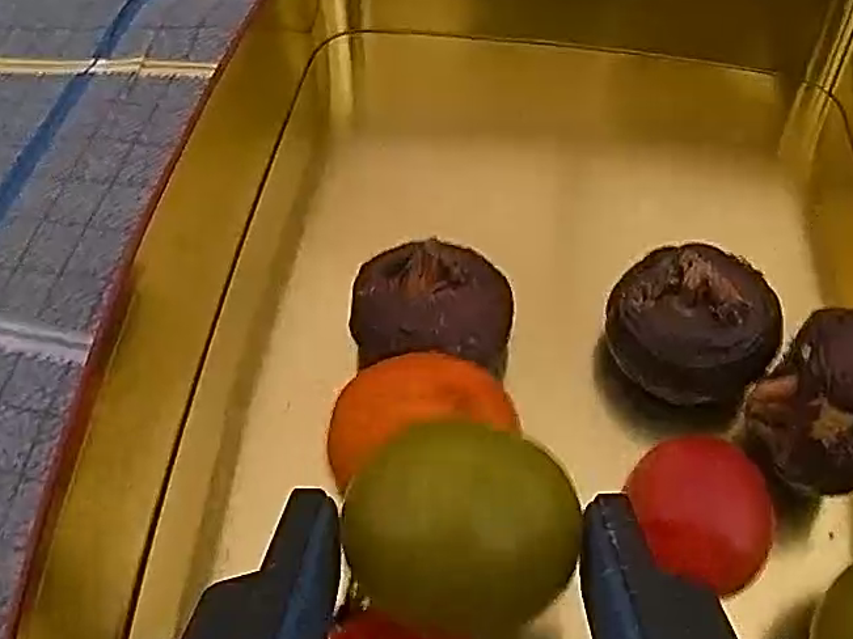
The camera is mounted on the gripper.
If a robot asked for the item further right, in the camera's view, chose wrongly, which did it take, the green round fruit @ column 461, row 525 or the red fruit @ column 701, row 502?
the green round fruit
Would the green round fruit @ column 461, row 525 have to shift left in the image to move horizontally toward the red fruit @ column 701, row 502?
no
